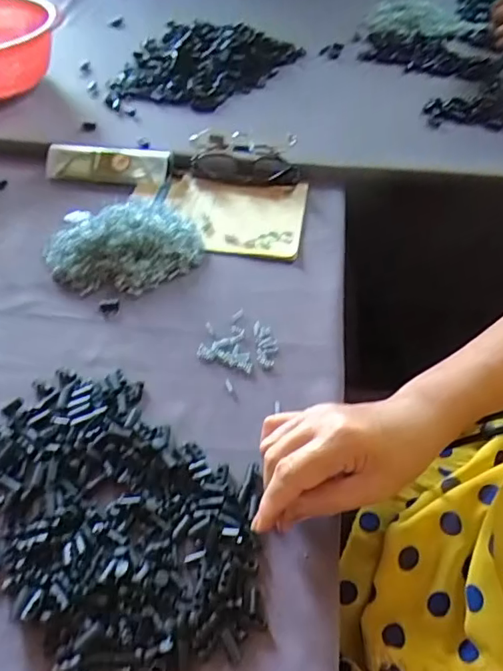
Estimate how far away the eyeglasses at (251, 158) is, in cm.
63.6
